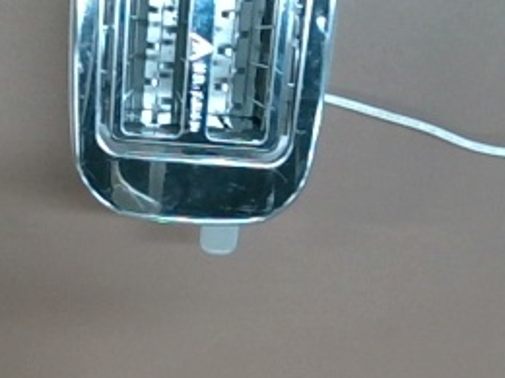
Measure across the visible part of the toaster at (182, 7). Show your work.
Physical span ≈ 15.2 cm
Edge pixels: (72, 0), (333, 17)
Span in the image = sqrt((333 - 72)^2 + (17 - 0)^2) = 262 px
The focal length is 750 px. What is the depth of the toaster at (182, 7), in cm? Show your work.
Distance from the camera = focal length * physical span / span in the image = 750 * 15.2 / 262 = 43.5 cm
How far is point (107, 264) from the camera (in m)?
0.665
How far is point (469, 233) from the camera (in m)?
0.658
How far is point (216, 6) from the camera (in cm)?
43.7
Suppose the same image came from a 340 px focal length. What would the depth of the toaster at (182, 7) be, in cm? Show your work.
Distance from the camera = focal length * physical span / span in the image = 340 * 15.2 / 262 = 19.7 cm
